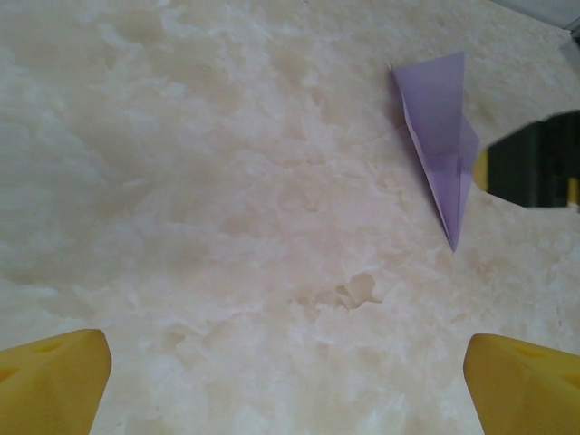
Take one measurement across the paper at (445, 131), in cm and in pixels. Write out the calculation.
True span ≈ 17.5 cm
Edge pixels: (428, 60), (464, 210)
Apparent span = √((464 − 428)² + (210 − 60)²) = 154 px
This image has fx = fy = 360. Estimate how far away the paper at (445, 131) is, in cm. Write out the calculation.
Distance = focal length × true span ÷ apparent span = 360 × 17.5 ÷ 154 = 40.9 cm
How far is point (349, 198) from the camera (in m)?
0.321
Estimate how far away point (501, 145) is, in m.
0.259
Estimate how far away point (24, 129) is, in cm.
22.6
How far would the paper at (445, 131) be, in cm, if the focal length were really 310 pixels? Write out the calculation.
Distance = focal length × true span ÷ apparent span = 310 × 17.5 ÷ 154 = 35.2 cm
